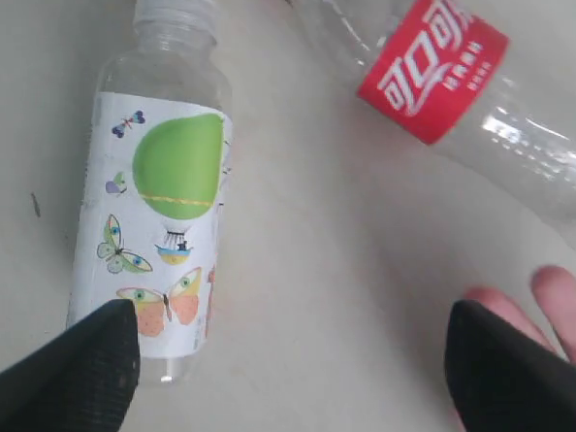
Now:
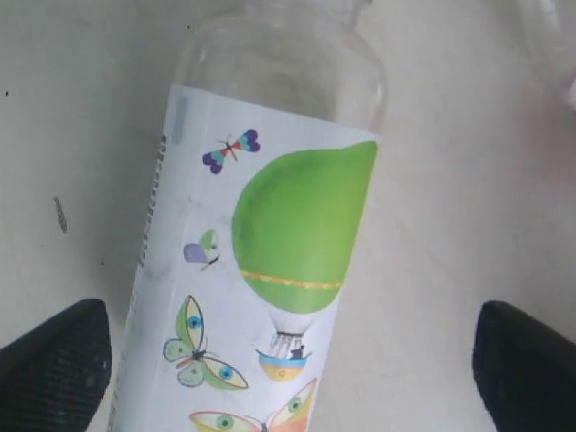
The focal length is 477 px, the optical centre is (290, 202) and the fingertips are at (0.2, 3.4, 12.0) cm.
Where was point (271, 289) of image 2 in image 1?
[160, 204]
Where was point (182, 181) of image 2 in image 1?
[101, 145]
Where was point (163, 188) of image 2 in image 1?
[91, 153]
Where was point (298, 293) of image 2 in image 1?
[177, 206]
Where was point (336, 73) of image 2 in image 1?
[193, 78]
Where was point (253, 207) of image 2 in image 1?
[144, 155]
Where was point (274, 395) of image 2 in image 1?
[170, 274]
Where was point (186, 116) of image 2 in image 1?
[101, 107]
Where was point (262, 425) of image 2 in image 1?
[163, 295]
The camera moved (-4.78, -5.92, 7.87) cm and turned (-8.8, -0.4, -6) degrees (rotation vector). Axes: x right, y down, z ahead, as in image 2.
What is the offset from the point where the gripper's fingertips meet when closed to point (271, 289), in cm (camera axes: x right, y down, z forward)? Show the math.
Match in image 1: (160, 204)
Lens distortion: small
With the camera's turn undone = (160, 204) rotated by (8.8, 0.4, 6) degrees = (166, 117)
Disparity in y = 117 - 289 = -172 px
Pixels from centre = 117 - 202 = -85 px
Depth = (focal length * move down - pixels from centre * move ahead) / disparity = (477 * (-5.92) - (-85) * 7.87) / (-172) = (-2823.84 - (-668.95)) / (-172) = -2154.89 / (-172) = 12.5 cm
Right of the camera = (x - centre x) * depth / focal length = (271 - 290) * 12.5 / 477 = -0.5 cm
Down from the camera = (y - centre y) * depth / focal length = (289 - 202) * 12.5 / 477 = 2.3 cm
Offset = (right, down, depth) - fingertips = (-0.5, 2.3, 12.5) - (0.2, 3.4, 12.0) = (-0.7, -1.1, 0.5) cm
Would the fingertips close on that exact spot? maybe
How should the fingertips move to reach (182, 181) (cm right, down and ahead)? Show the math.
Match in image 1: (101, 145)
Lens distortion: small
With the camera's turn undone = (101, 145) rotated by (8.8, 0.4, 6) degrees = (110, 49)
Disparity in y = 49 - 181 = -132 px
Pixels from centre = 49 - 202 = -153 px
Depth = (focal length * move down - pixels from centre * move ahead) / disparity = (477 * (-5.92) - (-153) * 7.87) / (-132) = (-2823.84 - (-1204.11)) / (-132) = -1619.73 / (-132) = 12.3 cm
Right of the camera = (x - centre x) * depth / focal length = (182 - 290) * 12.3 / 477 = -2.8 cm
Down from the camera = (y - centre y) * depth / focal length = (181 - 202) * 12.3 / 477 = -0.5 cm
Offset = (right, down, depth) - fingertips = (-2.8, -0.5, 12.3) - (0.2, 3.4, 12.0) = (-3.0, -3.9, 0.3) cm
Would the fingertips close on that exact spot? no
